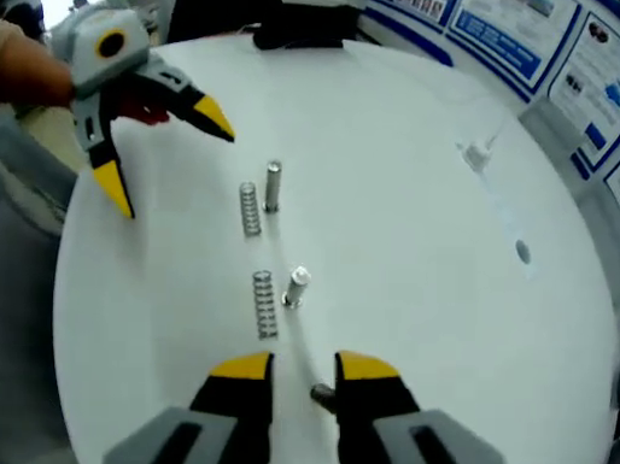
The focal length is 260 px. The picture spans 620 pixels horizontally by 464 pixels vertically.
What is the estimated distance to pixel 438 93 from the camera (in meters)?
0.50

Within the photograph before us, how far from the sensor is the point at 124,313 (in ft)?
0.54

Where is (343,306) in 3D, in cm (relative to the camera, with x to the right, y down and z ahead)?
(2.8, 6.3, 20.5)

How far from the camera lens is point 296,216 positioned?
242 mm

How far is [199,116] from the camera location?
183 millimetres

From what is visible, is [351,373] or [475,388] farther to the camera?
[475,388]

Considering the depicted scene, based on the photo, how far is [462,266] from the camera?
24.9 centimetres

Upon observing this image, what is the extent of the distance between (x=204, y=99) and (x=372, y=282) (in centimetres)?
21.9

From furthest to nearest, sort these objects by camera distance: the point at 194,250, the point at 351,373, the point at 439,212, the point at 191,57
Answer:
the point at 191,57 → the point at 439,212 → the point at 194,250 → the point at 351,373

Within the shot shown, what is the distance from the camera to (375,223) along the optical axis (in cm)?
25.5

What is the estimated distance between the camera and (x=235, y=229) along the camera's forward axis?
0.22 meters

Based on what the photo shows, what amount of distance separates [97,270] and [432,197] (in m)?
0.38

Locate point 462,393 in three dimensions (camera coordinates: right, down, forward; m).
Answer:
(0.149, 0.156, 0.176)

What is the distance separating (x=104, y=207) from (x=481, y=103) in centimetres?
91.1

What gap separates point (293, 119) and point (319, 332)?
0.27 meters

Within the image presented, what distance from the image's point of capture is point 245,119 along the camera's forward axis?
0.30 metres

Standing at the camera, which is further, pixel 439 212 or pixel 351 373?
pixel 439 212

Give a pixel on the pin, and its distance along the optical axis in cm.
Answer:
[322, 394], 14.5 cm
